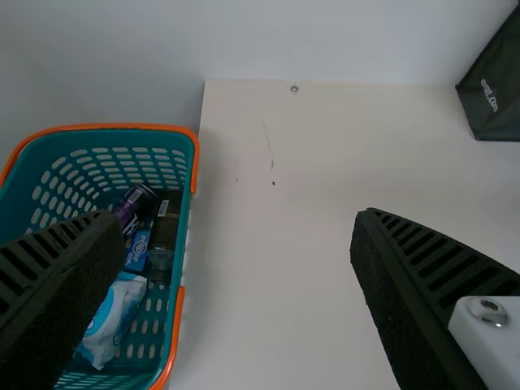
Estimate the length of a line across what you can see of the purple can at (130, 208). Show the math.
Real size ≈ 5.3 cm
Edges: (121, 201), (144, 219)
Size in pixels = √((144 - 121)² + (219 - 201)²) = 29 px
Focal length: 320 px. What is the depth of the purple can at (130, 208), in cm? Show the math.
Depth = focal length × real size / size in pixels = 320 × 5.3 / 29 = 58.5 cm
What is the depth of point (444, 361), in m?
0.06
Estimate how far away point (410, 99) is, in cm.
59.2
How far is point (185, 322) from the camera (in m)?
0.41
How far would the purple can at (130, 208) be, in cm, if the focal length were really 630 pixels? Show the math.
Depth = focal length × real size / size in pixels = 630 × 5.3 / 29 = 115.1 cm
